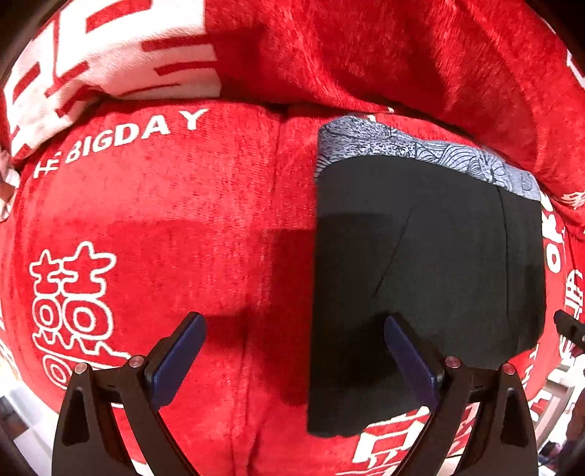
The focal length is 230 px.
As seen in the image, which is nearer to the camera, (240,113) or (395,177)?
(395,177)

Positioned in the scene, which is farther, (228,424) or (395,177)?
(228,424)

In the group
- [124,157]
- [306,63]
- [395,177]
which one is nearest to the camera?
[395,177]

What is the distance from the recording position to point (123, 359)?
146 millimetres

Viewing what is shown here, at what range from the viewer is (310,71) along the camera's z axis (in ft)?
0.50

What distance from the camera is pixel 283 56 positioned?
5.02 inches

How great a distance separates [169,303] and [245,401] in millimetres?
113

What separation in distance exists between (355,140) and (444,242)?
8.2 cm

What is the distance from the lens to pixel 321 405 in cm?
11.0

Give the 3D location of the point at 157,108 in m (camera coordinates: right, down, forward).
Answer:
(-0.148, -0.152, 0.175)

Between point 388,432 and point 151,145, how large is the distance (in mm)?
376

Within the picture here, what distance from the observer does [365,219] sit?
117mm

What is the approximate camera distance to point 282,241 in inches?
7.73

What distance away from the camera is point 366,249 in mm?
115

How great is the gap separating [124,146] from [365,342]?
273 millimetres

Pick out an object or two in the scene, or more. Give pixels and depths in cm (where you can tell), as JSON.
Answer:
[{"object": "backrest", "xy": [366, 55]}, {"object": "red cover", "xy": [176, 227], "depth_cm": 17.5}, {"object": "black pants", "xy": [421, 278], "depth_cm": 11.3}, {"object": "grey patterned waistband", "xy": [410, 147], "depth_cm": 11.9}]

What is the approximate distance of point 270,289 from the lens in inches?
7.49

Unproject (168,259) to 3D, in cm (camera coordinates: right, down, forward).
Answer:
(-10.7, 0.8, 17.0)
